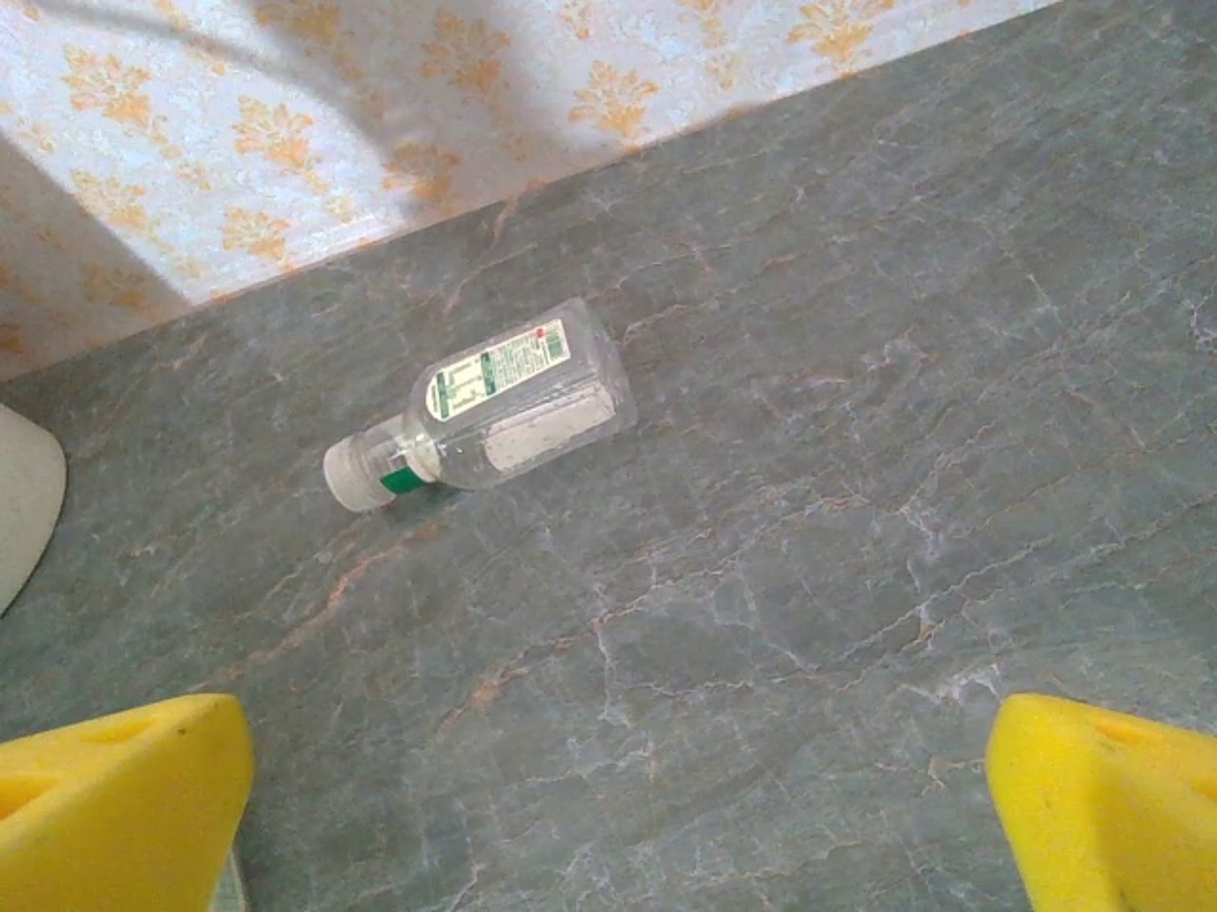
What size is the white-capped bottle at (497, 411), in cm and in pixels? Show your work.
True size ≈ 16.3 cm
Opposite edges: (332, 489), (617, 355)
Apparent size = √((617 - 332)² + (489 - 355)²) = 315 px
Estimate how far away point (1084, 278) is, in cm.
33.9
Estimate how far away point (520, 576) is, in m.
0.37
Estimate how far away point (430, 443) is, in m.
0.36
